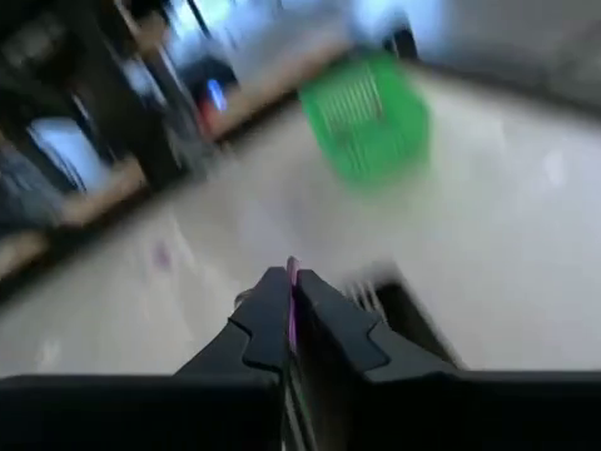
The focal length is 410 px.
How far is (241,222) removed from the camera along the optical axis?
489mm

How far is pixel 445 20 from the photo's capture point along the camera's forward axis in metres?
2.479

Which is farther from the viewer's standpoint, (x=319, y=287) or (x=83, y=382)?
(x=319, y=287)

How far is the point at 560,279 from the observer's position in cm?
31.3

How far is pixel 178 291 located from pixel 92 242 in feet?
0.674

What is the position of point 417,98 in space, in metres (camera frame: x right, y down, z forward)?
(0.119, -0.131, 0.432)

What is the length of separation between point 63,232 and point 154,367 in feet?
0.901

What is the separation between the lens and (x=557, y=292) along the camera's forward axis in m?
0.307

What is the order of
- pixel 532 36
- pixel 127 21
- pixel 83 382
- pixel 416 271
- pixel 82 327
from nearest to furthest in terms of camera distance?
pixel 83 382
pixel 127 21
pixel 416 271
pixel 82 327
pixel 532 36

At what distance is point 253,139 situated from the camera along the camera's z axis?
61.6cm

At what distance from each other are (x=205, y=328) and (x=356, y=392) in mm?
353

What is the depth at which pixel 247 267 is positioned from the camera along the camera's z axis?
1.420 feet

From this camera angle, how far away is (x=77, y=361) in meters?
0.421

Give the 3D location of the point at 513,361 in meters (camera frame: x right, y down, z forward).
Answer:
(0.141, 0.090, 0.285)

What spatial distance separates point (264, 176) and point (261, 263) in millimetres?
155

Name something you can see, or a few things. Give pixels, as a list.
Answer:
- thin purple trinket (293, 307)

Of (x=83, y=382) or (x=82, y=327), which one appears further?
(x=82, y=327)

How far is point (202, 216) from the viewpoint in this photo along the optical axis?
1.738 ft
